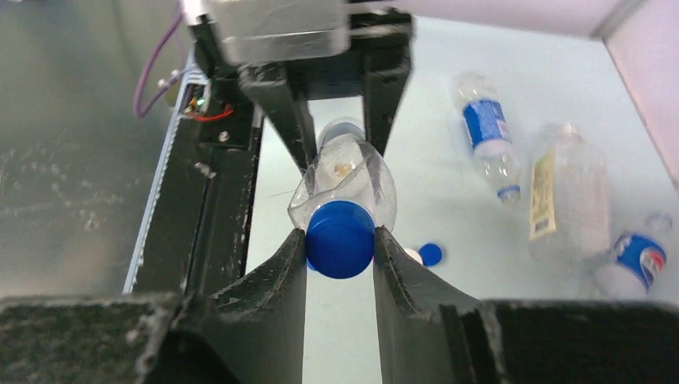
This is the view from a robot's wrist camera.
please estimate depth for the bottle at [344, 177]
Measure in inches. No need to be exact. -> 7
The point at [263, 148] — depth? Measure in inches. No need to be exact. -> 20
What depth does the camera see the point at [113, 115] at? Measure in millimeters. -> 497
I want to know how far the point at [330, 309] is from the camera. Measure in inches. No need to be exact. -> 17
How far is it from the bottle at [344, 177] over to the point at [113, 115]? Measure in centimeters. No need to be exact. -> 47
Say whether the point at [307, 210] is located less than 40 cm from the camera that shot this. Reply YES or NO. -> YES
